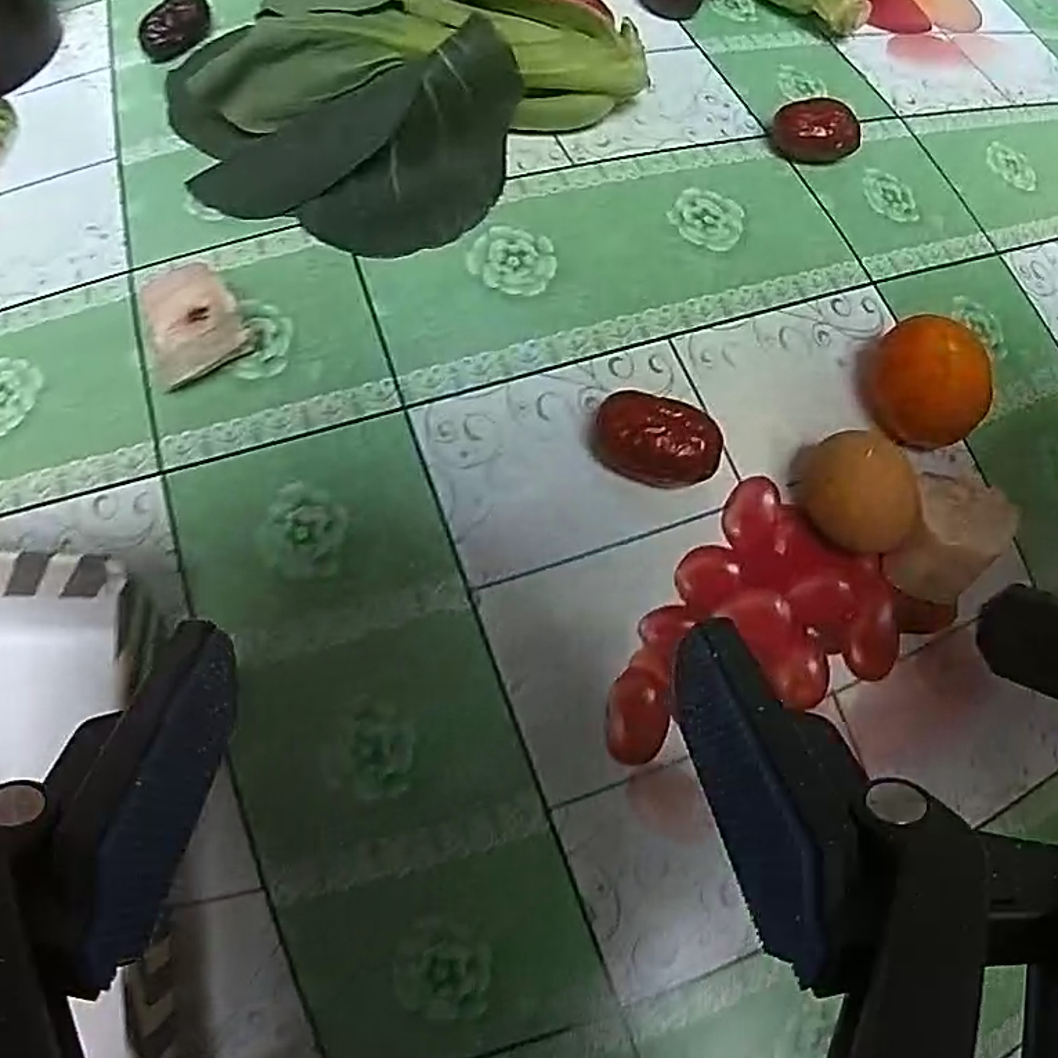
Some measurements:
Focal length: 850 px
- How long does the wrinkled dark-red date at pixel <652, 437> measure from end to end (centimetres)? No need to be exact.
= 3
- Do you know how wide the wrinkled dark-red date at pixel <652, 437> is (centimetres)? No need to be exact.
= 2
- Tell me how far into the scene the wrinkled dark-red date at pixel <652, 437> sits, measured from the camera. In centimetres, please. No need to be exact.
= 18
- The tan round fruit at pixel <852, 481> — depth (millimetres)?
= 168
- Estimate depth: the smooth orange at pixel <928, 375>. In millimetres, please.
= 178
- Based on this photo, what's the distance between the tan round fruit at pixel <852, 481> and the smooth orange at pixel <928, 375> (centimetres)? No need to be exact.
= 4
